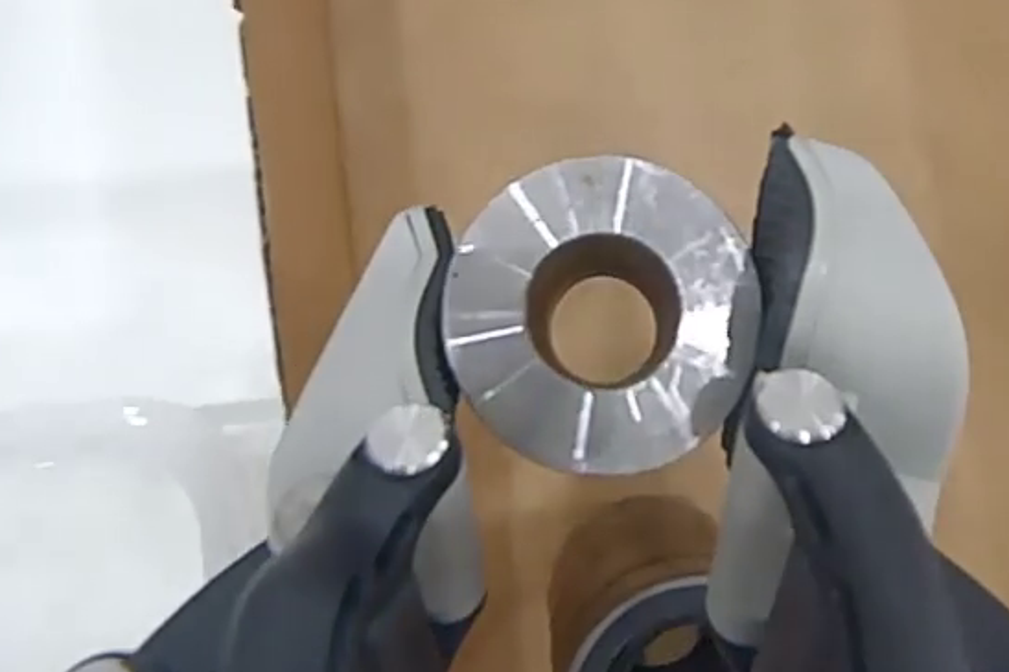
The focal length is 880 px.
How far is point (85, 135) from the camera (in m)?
0.226
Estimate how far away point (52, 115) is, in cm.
22.6
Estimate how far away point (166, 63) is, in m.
0.229
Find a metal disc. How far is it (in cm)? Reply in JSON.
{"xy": [628, 218], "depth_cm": 11.3}
